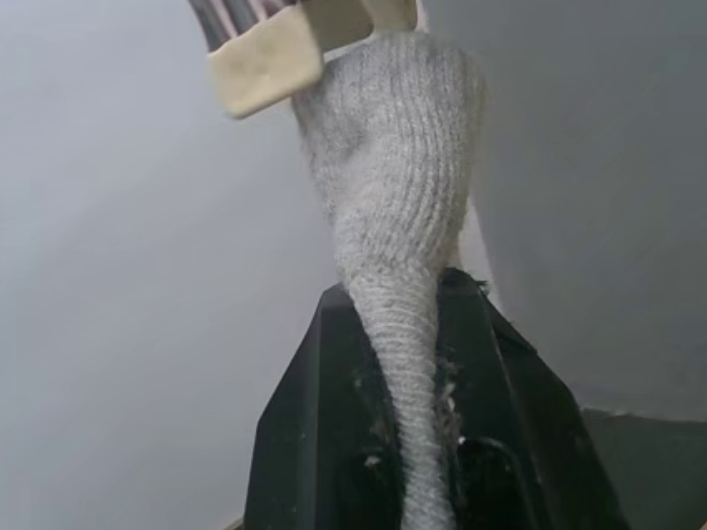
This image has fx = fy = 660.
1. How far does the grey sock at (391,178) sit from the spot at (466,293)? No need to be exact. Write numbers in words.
two centimetres
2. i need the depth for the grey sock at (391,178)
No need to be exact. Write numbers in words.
nine centimetres
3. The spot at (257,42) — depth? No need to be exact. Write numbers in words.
ten centimetres
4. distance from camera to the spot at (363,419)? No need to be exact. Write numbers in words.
seven centimetres
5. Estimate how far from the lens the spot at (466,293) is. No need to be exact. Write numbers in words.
eight centimetres
